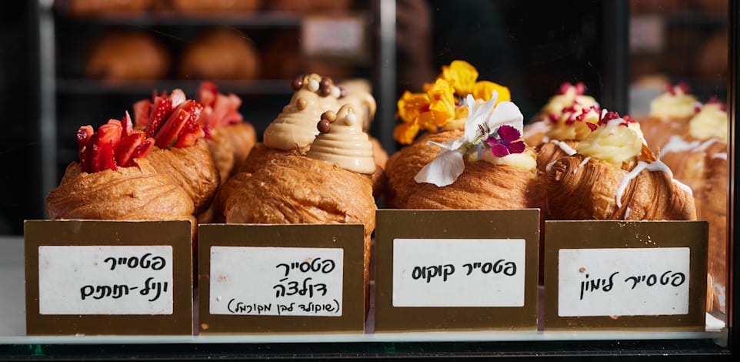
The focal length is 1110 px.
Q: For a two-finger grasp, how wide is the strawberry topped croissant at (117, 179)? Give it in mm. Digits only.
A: 69
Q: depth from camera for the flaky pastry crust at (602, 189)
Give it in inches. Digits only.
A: 24.7
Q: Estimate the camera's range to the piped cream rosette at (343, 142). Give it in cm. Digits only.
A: 64.1
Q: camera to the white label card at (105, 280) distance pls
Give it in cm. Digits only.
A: 59.4
